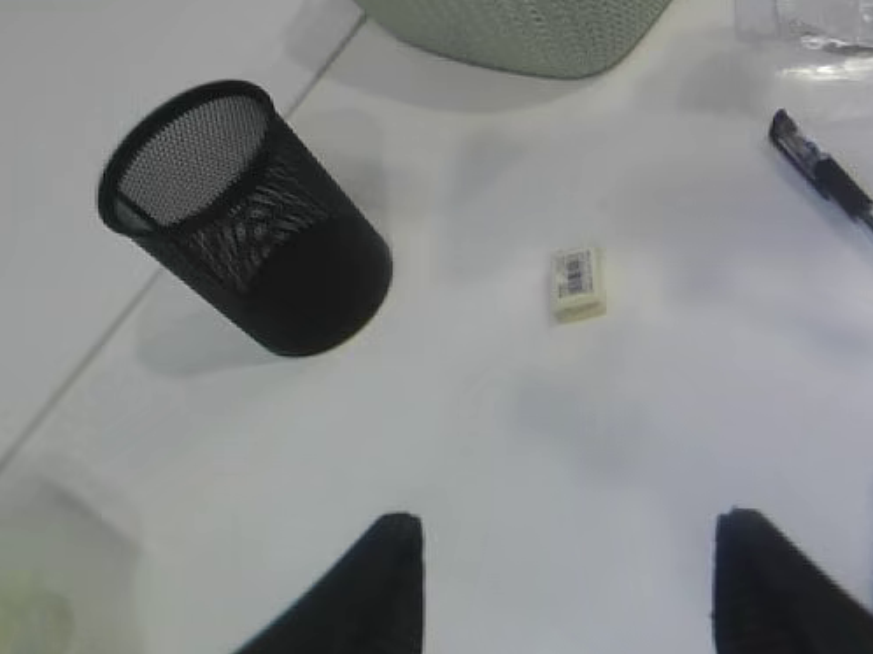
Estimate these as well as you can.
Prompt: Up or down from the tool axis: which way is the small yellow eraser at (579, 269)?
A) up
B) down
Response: B

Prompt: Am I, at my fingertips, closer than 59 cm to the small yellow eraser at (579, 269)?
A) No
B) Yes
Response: B

